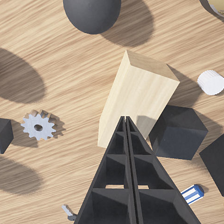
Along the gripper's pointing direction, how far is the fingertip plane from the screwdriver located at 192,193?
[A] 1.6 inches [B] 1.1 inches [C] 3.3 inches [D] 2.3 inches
[A]
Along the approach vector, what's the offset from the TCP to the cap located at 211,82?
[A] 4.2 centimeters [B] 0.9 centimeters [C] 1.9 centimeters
[A]
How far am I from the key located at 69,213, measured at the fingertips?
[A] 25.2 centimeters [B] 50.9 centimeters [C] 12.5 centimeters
[A]
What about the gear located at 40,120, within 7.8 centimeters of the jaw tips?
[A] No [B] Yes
[A]
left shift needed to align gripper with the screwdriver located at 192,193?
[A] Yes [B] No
[B]
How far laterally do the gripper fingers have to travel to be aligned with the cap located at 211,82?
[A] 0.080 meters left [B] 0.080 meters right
[B]
